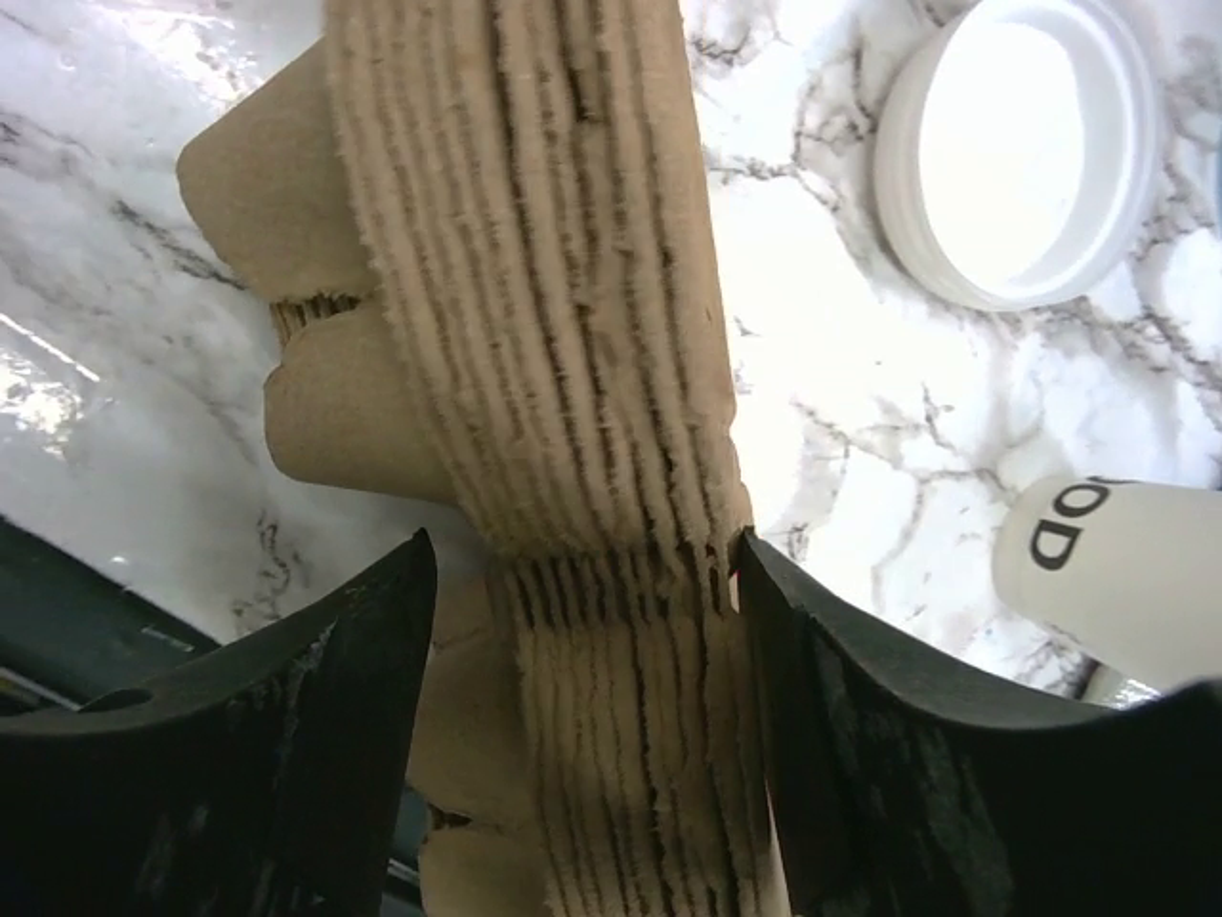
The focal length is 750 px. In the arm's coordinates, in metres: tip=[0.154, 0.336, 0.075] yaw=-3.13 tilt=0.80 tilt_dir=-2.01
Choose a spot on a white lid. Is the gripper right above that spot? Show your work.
White lid: pixel (1020, 132)
Where the gripper would land: (585, 561)
Gap right in the image ~ 0.162 m
Gap up in the image ~ 0.105 m
Image right, in the arm's axes = (cos(yaw), sin(yaw)) = (cos(-3.13), sin(-3.13)) = (-1.000, -0.012)
Image up, in the arm's axes = (-sin(yaw), cos(yaw)) = (0.012, -1.000)
Move = gap right * image right + gap up * image up = 0.162 * (-1.000, -0.012) + 0.105 * (0.012, -1.000) = (-0.161, -0.107) m
Goal = tip + move = (0.154, 0.336) + (-0.161, -0.107) = (-0.007, 0.229) m
Distance to move = sqrt((-0.161)**2 + (-0.107)**2) = 0.193 m
Lined up (within 0.02 m)? 0.193 >= 0.02, so no
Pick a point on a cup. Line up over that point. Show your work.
Cup: pixel (1114, 562)
Where the gripper would land: (585, 561)
Gap right in the image ~ 0.203 m
Gap up in the image ~ -0.034 m
Image right, in the arm's axes = (cos(yaw), sin(yaw)) = (cos(-3.13), sin(-3.13)) = (-1.000, -0.012)
Image up, in the arm's axes = (-sin(yaw), cos(yaw)) = (0.012, -1.000)
Move = gap right * image right + gap up * image up = 0.203 * (-1.000, -0.012) + (-0.034) * (0.012, -1.000) = (-0.203, 0.032) m
Goal = tip + move = (0.154, 0.336) + (-0.203, 0.032) = (-0.049, 0.368) m
Distance to move = sqrt((-0.203)**2 + 0.032**2) = 0.206 m
Lined up to begin with (within 0.02 m)? 0.206 >= 0.02, so no
